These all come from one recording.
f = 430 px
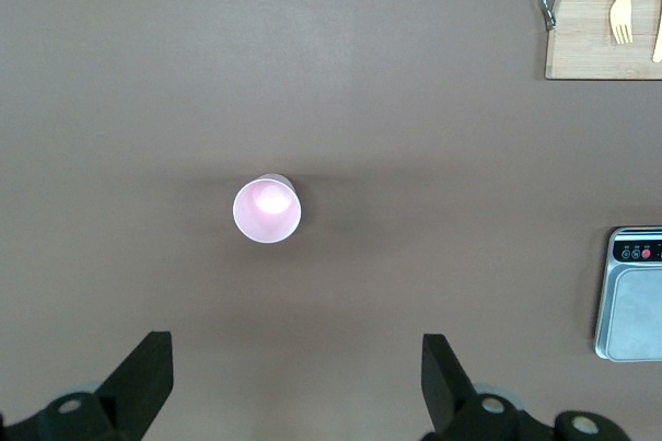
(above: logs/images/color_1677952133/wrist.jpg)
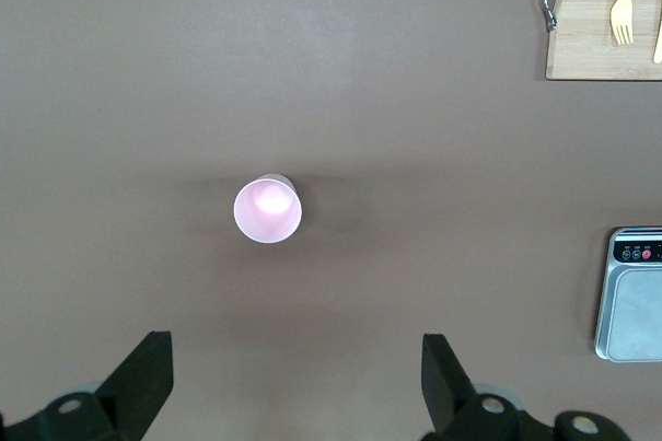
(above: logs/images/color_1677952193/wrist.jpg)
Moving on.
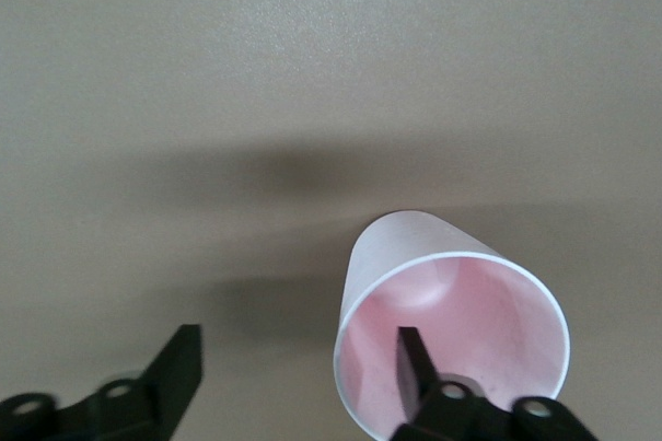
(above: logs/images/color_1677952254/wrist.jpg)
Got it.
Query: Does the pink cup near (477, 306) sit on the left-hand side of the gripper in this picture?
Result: No
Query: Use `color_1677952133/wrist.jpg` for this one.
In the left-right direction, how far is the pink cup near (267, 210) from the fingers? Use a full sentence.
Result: Compared with the fingertips, the pink cup near (267, 210) sits off to the side by 6.7 centimetres to the left.
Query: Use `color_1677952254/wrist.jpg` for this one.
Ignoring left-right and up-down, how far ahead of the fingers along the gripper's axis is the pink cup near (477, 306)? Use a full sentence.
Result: Along the tool axis, the pink cup near (477, 306) sits beyond the tool tip by 2.7 centimetres.
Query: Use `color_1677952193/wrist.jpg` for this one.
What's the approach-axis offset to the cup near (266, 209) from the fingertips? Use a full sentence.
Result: The approach-axis offset between the TCP and the cup near (266, 209) is 39.4 centimetres.
